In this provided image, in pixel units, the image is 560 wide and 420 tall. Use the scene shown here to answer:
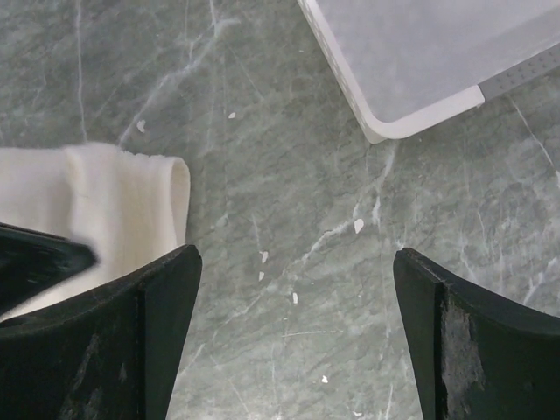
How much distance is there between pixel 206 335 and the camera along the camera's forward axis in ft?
1.012

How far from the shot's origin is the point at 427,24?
0.929 feet

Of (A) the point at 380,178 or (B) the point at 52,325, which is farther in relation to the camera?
(A) the point at 380,178

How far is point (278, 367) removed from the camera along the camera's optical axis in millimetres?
299

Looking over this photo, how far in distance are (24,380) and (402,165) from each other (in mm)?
269

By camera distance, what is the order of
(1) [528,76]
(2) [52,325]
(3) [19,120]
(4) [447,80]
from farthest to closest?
(3) [19,120], (4) [447,80], (1) [528,76], (2) [52,325]

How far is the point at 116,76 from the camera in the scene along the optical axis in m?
0.325

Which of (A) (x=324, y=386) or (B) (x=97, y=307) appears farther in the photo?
(A) (x=324, y=386)

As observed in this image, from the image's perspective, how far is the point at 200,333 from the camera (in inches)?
12.18

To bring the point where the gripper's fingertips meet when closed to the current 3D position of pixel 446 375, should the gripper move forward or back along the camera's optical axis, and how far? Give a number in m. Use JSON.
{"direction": "back", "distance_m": 0.061}

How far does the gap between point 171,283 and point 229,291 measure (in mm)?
189

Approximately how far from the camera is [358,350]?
0.290 meters

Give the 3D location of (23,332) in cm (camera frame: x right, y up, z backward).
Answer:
(-4.3, -2.1, -6.8)

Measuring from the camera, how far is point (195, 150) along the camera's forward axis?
12.33 inches

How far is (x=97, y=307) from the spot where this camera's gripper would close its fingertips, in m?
0.077

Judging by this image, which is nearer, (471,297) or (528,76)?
(471,297)

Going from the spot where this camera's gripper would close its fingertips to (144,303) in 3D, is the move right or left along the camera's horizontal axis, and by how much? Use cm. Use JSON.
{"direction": "left", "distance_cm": 4.2}

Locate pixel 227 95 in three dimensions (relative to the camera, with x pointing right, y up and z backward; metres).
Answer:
(-0.041, 0.092, -0.310)

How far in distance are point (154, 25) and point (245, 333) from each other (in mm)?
262

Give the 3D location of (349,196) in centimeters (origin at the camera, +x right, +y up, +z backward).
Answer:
(5.5, 1.1, -29.3)

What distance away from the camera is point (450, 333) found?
8.5cm

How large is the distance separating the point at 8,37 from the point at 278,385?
36.9cm

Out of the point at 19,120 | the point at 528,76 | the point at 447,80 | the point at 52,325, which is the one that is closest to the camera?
the point at 52,325

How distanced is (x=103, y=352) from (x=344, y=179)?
23.4 centimetres

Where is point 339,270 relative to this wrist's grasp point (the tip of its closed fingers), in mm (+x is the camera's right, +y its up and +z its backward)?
(40, -29, -144)

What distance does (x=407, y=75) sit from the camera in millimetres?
285

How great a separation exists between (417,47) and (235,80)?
0.477 ft
